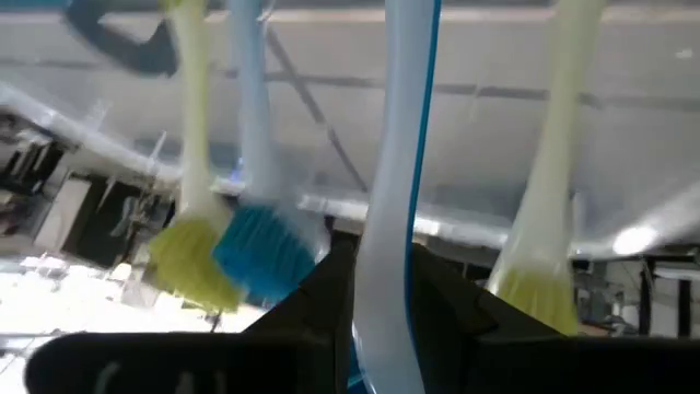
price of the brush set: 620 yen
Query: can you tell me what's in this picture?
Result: several brushes with pale handles and yellow or blue bristles hang head-down in front of a shiny grey surface, with a dark gripper at the bottom and a blurry, cluttered room behind.
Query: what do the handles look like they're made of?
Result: they look like they're made of smooth, slightly translucent plastic.
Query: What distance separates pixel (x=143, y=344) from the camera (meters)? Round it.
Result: 0.03 m
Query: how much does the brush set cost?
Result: the brush set costs 620 yen.
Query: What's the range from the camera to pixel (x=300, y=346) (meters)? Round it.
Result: 0.03 m
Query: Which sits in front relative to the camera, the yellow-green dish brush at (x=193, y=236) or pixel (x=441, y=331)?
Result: pixel (x=441, y=331)
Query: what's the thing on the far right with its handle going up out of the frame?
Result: a brush with yellow bristles
